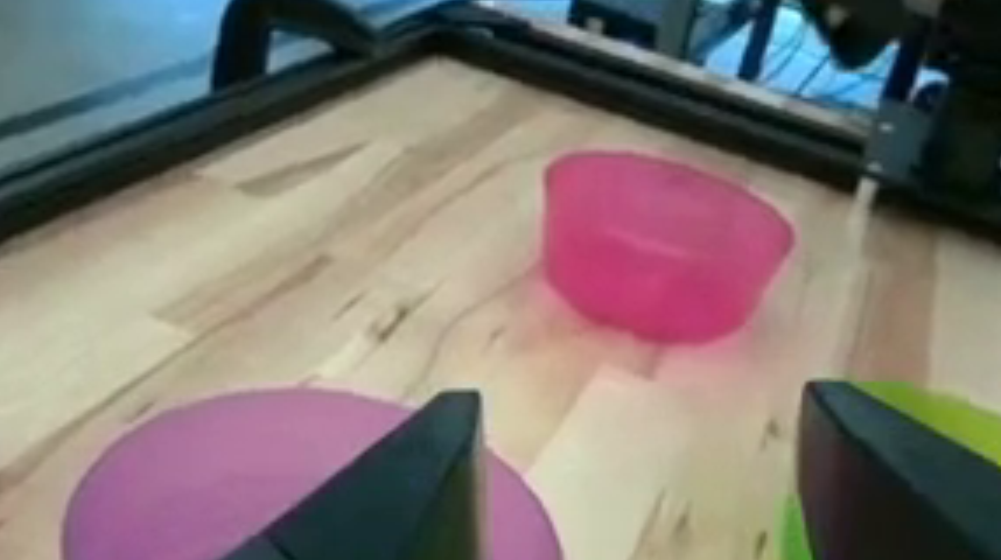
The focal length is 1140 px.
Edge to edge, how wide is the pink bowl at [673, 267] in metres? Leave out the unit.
0.101
